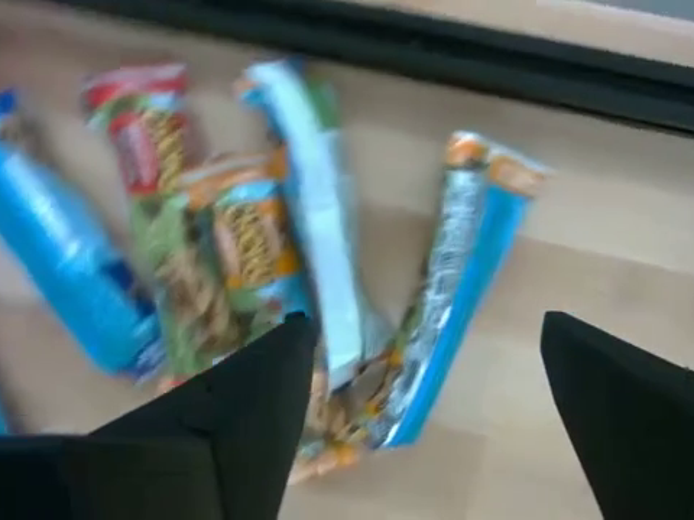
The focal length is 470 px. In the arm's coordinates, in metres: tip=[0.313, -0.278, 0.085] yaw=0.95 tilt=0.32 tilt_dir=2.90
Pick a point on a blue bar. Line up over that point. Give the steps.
Blue bar: pixel (448, 304)
Spot straight below the gripper: (444, 294)
Gap right in the picture ≈ 0.002 m
Gap up in the picture ≈ -0.004 m
Picture right, in the arm's axes = (cos(yaw), sin(yaw)) = (cos(0.95), sin(0.95)) = (0.582, 0.813)
Picture up, in the arm's axes = (-sin(yaw), cos(yaw)) = (-0.813, 0.582)
Move = gap right · picture right + gap up · picture up = 0.002 · (0.582, 0.813) + (-0.004) · (-0.813, 0.582) = (0.004, -0.001) m
Goal = tip + move = (0.313, -0.278) + (0.004, -0.001) = (0.317, -0.279) m
Length of the move = √(0.004² + (-0.001)²) = 0.004 m
Lined up to begin with (within 0.02 m)? 0.004 < 0.02, so yes
